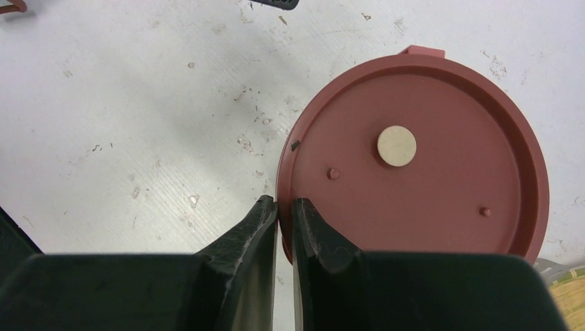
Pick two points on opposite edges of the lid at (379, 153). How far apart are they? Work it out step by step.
Real size ≈ 13.6 cm
Opposite edges: (283, 153), (542, 154)
Apparent size = √((542 − 283)² + (154 − 153)²) = 259 px
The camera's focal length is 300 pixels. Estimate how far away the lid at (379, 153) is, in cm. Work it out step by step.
Distance = focal length × real size / apparent size = 300 × 13.6 / 259 = 15.8 cm
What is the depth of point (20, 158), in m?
0.305
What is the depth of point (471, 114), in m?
0.161
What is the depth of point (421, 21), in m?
0.332
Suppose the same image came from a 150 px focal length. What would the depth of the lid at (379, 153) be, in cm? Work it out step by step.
Distance = focal length × real size / apparent size = 150 × 13.6 / 259 = 7.9 cm
